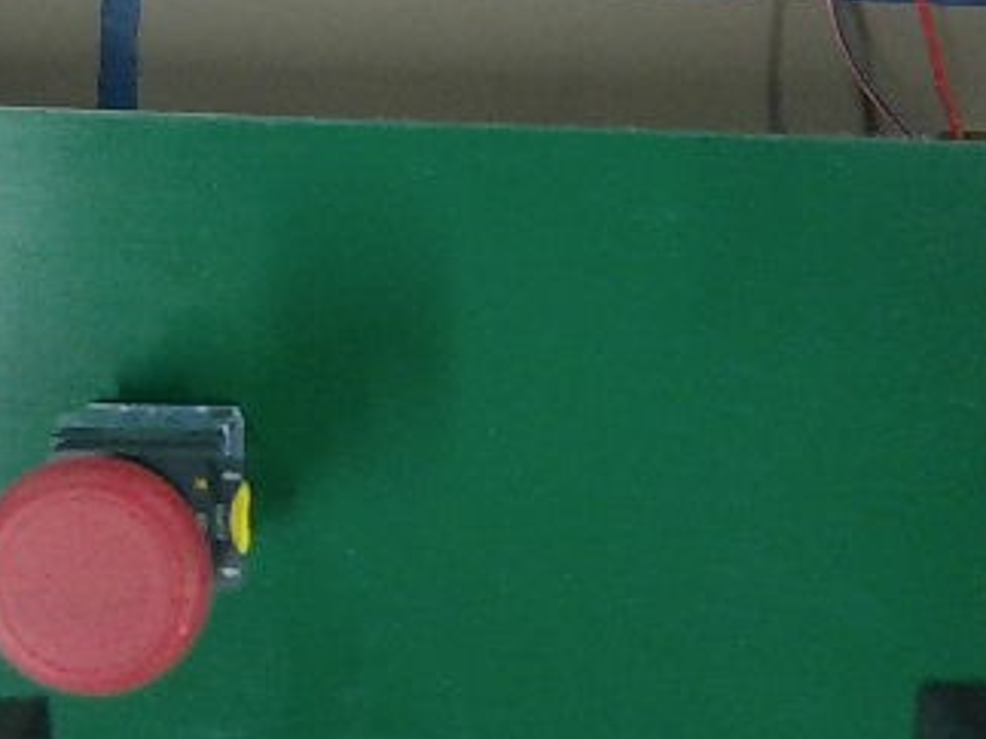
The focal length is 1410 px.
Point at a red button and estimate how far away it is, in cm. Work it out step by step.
Pixel: (96, 572)
Endpoints: (93, 456), (93, 694)
Size in the image = 694 - 456 = 238 px
Real size ≈ 4.0 cm
Depth = focal length × real size / size in the image = 1410 × 4.0 / 238 = 23.7 cm
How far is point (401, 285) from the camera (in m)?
0.293
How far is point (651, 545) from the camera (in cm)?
29.5
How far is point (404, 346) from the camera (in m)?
0.294
